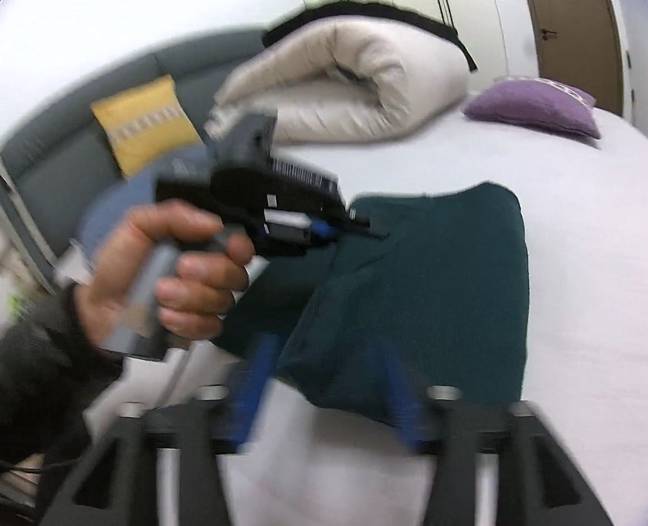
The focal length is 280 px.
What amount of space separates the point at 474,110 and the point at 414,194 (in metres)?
0.461

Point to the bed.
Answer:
(607, 339)

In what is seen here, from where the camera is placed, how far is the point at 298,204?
192 millimetres

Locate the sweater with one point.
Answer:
(448, 285)

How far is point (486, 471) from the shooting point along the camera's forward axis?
0.450 ft

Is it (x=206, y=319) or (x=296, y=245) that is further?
(x=296, y=245)

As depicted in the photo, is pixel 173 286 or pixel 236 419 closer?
pixel 236 419

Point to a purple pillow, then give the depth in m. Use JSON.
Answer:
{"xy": [534, 108], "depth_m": 0.494}

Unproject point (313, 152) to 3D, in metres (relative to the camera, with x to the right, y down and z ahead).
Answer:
(-0.029, -0.300, 0.732)

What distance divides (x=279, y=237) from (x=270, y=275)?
11.4 centimetres

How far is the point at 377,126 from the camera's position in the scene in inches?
23.28

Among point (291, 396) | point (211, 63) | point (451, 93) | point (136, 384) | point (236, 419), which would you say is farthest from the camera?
point (211, 63)

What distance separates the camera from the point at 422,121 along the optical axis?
67.4 cm

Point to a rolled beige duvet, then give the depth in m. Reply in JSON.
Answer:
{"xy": [348, 94], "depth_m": 0.655}

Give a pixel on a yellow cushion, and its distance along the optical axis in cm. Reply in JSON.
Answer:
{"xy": [143, 121], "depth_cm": 93.7}

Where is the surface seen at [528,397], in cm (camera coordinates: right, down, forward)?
(16.7, 10.8, 16.7)

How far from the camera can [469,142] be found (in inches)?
21.69

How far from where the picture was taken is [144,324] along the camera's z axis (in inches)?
5.89

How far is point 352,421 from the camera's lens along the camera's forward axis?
0.195 metres

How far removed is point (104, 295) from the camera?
0.151m

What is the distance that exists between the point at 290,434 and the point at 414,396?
0.165 metres

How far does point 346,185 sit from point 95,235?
0.813 metres
